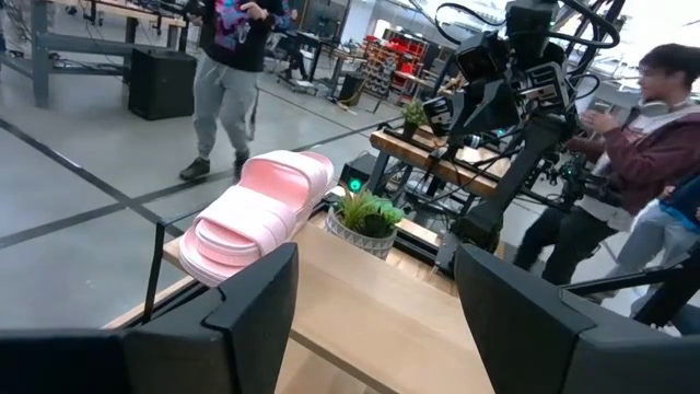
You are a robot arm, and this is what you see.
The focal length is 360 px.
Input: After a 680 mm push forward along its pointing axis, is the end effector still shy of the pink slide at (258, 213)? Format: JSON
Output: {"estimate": false}
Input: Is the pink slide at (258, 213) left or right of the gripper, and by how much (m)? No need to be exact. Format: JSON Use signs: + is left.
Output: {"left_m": 0.12}
